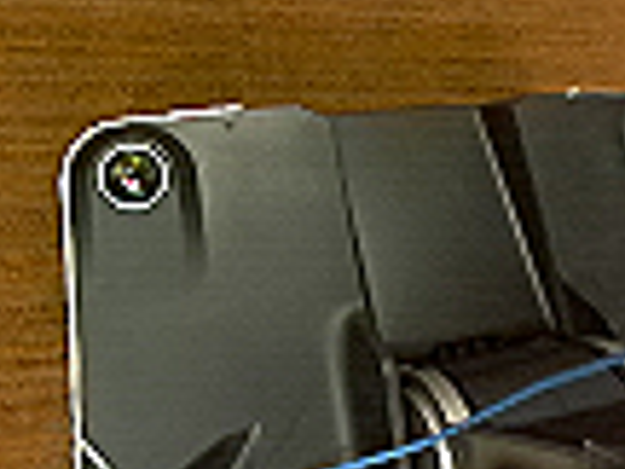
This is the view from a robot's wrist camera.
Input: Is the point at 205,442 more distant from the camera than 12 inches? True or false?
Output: True
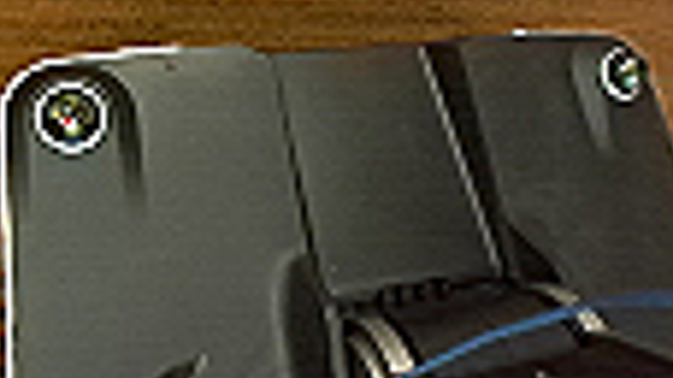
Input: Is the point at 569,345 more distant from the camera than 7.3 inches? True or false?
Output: True
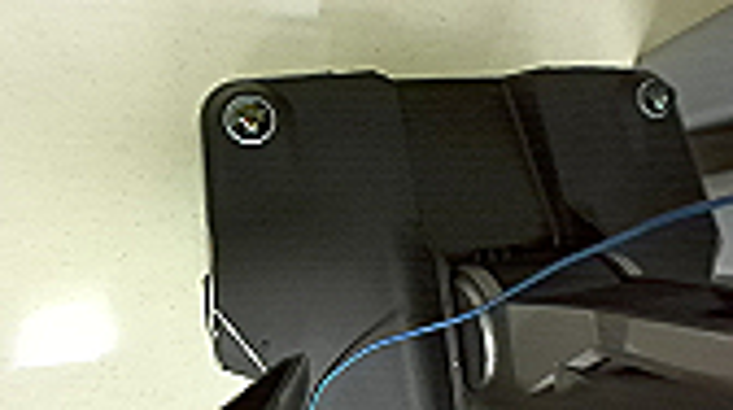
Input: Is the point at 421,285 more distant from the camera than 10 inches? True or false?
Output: True
